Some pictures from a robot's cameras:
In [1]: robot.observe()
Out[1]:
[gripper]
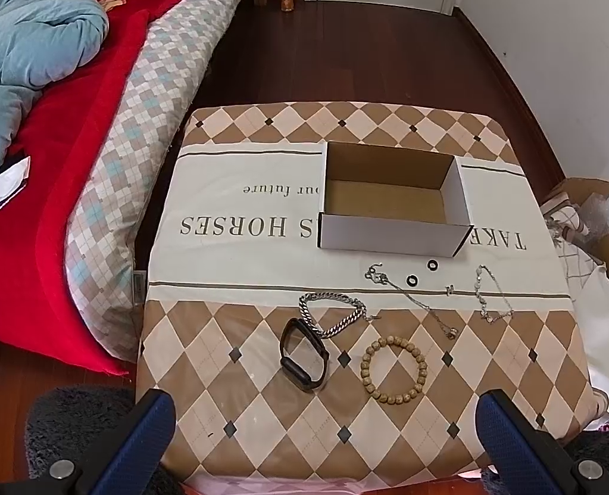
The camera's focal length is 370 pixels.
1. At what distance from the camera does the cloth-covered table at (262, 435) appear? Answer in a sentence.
The range from the camera to the cloth-covered table at (262, 435) is 13.4 in.
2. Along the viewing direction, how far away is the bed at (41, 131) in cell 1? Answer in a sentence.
The z-distance from the camera to the bed at (41, 131) in cell 1 is 21.3 in.
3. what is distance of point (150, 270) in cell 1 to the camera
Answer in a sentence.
The distance between the lens and point (150, 270) in cell 1 is 17.7 in.
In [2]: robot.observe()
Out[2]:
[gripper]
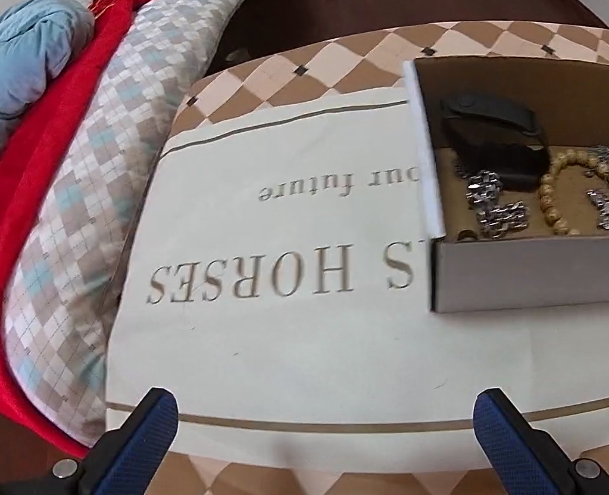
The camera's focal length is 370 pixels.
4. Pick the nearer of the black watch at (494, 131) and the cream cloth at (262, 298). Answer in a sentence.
In the comparison between the black watch at (494, 131) and the cream cloth at (262, 298), the closer to the camera is the black watch.
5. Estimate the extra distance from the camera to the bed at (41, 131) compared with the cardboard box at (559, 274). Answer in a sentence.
The distance from the camera to the bed at (41, 131) exceeds that to the cardboard box at (559, 274) by 9.9 in.
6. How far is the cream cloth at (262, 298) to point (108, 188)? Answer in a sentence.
Between the cream cloth at (262, 298) and point (108, 188), the distance is 9.7 in.
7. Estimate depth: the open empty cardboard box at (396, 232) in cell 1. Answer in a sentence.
The open empty cardboard box at (396, 232) in cell 1 is at a depth of 16.4 in.
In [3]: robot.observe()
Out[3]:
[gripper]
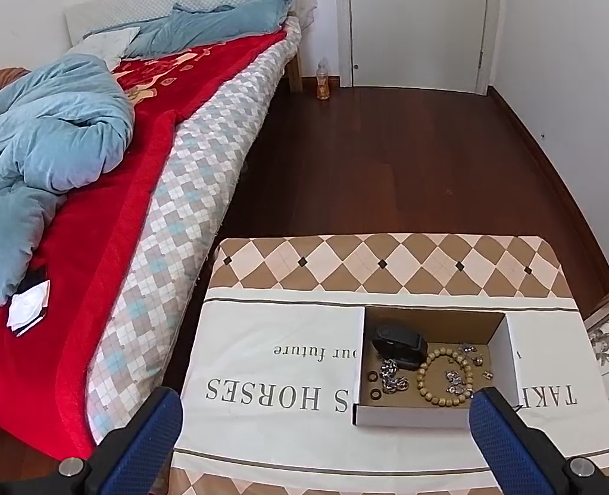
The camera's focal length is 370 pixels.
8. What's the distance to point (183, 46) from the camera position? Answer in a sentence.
From the lens, point (183, 46) is about 60.5 in away.
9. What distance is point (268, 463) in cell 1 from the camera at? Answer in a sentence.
Looking through the camera, point (268, 463) in cell 1 is about 12.8 in away.
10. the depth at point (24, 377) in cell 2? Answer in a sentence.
Measured from the camera, point (24, 377) in cell 2 is 9.7 in away.
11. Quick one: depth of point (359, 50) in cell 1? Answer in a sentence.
Point (359, 50) in cell 1 is at a depth of 61.2 in.
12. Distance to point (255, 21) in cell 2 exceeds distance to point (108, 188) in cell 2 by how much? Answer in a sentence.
Depth-wise, point (255, 21) in cell 2 exceeds point (108, 188) in cell 2 by 44.5 in.
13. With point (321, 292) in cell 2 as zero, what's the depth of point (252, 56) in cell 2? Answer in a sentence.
How much farther point (252, 56) in cell 2 is than point (321, 292) in cell 2 from the camera: 42.1 in.
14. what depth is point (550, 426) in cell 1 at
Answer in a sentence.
Looking through the camera, point (550, 426) in cell 1 is about 12.9 in away.
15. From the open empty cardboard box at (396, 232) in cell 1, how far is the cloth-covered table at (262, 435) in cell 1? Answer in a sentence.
In the real scene, the open empty cardboard box at (396, 232) in cell 1 and the cloth-covered table at (262, 435) in cell 1 are separated by 10.6 in, point to point.
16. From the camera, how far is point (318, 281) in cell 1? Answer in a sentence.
The picture puts point (318, 281) in cell 1 at a depth of 17.1 in.
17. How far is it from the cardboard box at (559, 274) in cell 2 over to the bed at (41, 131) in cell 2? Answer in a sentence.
The vector from the cardboard box at (559, 274) in cell 2 to the bed at (41, 131) in cell 2 has a length of 21.6 in.
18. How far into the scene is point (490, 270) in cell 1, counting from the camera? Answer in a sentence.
In camera coordinates, point (490, 270) in cell 1 has a depth of 17.3 in.
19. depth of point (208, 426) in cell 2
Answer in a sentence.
The picture puts point (208, 426) in cell 2 at a depth of 7.1 in.
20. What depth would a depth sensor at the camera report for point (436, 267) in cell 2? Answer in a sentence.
Seen from the camera, point (436, 267) in cell 2 lies at a depth of 5.3 in.
